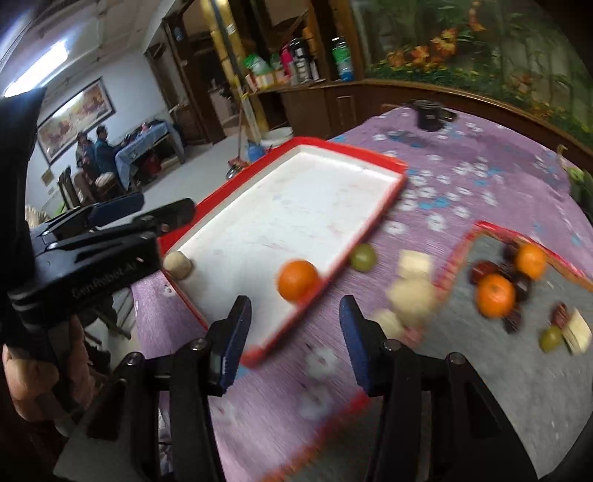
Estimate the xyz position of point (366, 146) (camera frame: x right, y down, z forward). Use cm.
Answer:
(13.5, -18.1, 37.9)

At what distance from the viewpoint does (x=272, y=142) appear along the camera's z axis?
1.757m

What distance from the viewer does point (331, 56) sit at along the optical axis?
43.54 inches

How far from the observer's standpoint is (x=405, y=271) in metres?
0.174

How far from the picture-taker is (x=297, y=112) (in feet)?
4.830

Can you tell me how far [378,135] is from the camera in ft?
1.314

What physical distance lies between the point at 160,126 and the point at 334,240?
360.9 centimetres

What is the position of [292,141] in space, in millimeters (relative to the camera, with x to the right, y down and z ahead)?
(-2, -177, 367)

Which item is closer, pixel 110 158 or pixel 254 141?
pixel 254 141

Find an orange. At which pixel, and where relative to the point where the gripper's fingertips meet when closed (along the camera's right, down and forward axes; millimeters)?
(298, 280), offset (3, -9, 45)

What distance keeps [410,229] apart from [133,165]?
12.124 ft

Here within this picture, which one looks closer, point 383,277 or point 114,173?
point 383,277

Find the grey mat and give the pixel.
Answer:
[519,389]

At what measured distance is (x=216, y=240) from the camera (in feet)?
0.892

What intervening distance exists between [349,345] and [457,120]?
633 mm

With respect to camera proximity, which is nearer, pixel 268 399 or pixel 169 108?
pixel 268 399

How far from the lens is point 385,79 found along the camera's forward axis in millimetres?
1020

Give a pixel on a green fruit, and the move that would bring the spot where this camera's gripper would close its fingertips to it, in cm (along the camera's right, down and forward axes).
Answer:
[363,257], offset (6.1, -2.5, 6.6)

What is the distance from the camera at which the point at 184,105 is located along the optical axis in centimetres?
308.1

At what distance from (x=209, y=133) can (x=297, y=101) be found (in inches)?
94.52
